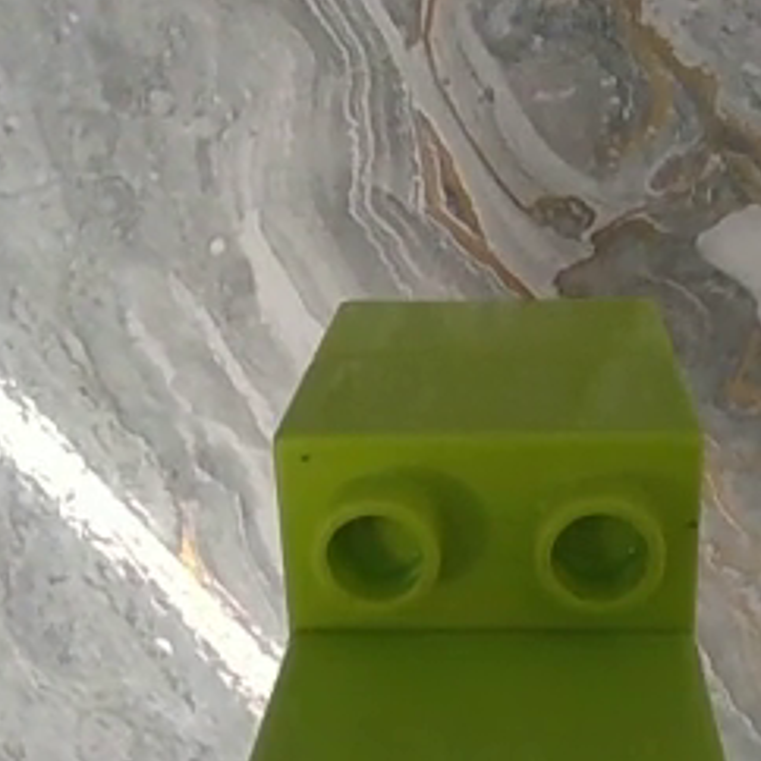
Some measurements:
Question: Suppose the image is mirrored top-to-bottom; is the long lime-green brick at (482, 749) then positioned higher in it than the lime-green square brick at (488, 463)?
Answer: yes

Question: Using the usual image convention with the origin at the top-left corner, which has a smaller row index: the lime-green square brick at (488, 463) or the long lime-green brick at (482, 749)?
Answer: the lime-green square brick

